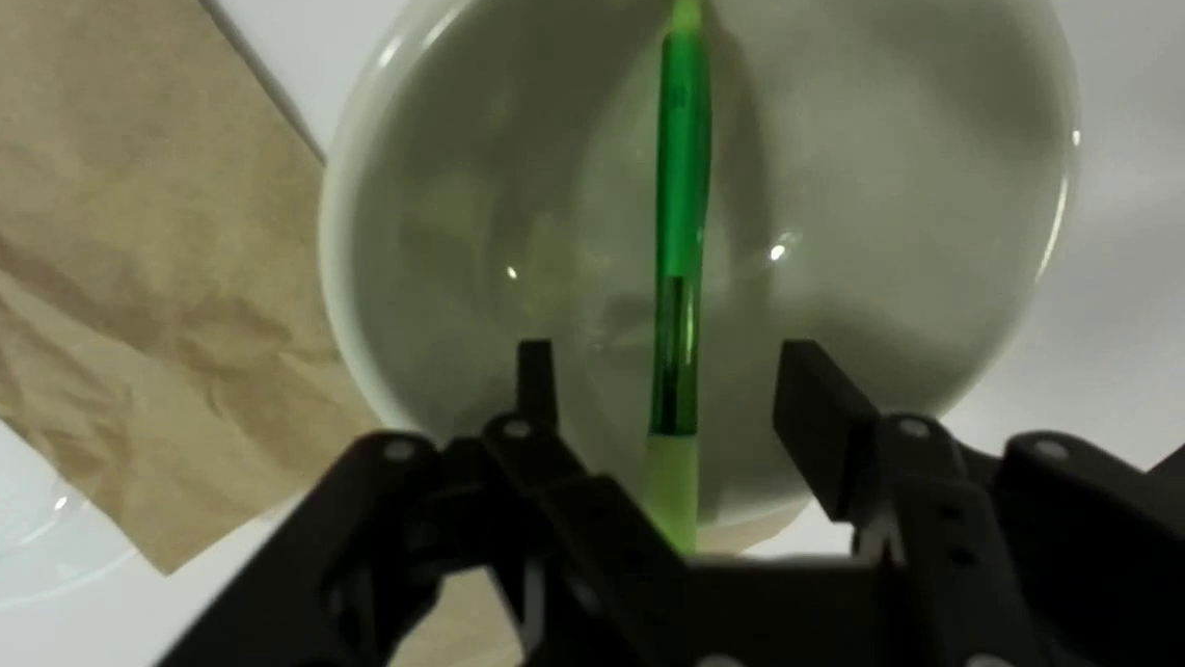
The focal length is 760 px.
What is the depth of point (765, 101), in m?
0.164
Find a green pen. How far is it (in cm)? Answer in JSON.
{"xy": [683, 69], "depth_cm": 15.0}
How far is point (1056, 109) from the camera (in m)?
0.123
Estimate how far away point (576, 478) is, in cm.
10.3
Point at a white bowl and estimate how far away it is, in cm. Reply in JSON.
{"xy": [896, 126], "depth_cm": 14.9}
